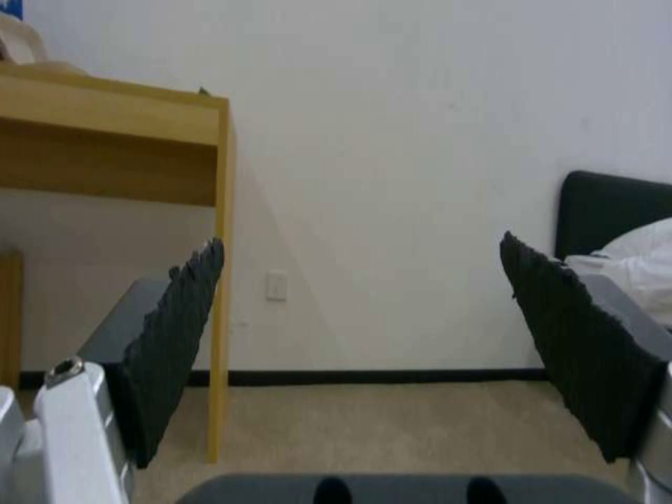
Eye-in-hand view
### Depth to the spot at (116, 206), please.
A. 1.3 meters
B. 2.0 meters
A. 1.3 meters

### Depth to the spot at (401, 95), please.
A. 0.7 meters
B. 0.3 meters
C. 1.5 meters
C. 1.5 meters

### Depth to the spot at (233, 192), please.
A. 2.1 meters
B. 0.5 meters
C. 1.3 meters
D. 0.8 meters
C. 1.3 meters

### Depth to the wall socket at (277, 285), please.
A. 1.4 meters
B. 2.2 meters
A. 1.4 meters

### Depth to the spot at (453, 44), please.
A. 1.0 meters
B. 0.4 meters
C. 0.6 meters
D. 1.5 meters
D. 1.5 meters

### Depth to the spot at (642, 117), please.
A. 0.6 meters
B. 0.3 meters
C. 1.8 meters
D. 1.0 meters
C. 1.8 meters

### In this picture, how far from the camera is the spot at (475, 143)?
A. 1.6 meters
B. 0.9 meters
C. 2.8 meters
A. 1.6 meters

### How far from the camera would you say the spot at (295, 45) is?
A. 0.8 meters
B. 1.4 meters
B. 1.4 meters

